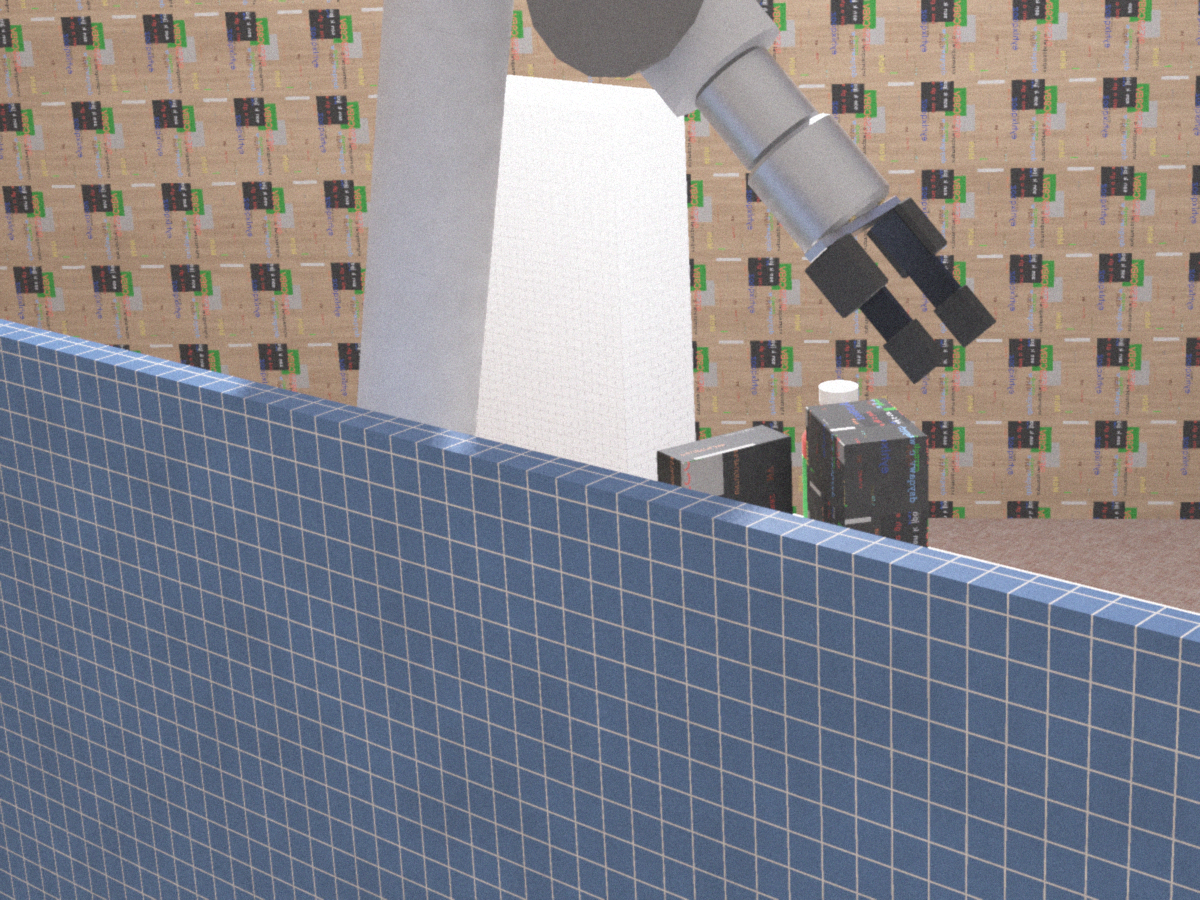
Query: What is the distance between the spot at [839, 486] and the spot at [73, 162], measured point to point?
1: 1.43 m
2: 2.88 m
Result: 2: 2.88 m
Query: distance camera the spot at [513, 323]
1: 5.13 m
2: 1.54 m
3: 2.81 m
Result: 3: 2.81 m
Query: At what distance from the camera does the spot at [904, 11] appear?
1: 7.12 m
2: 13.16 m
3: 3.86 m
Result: 3: 3.86 m
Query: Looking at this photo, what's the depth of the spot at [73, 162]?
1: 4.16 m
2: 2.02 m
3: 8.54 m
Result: 1: 4.16 m
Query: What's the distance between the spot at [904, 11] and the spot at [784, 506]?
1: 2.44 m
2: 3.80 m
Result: 1: 2.44 m
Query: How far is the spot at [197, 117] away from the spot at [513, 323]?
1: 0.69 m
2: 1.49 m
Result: 2: 1.49 m
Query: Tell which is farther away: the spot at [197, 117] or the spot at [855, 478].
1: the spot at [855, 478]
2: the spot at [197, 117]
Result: 2: the spot at [197, 117]
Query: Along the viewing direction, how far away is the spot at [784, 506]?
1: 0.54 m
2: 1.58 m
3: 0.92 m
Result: 2: 1.58 m
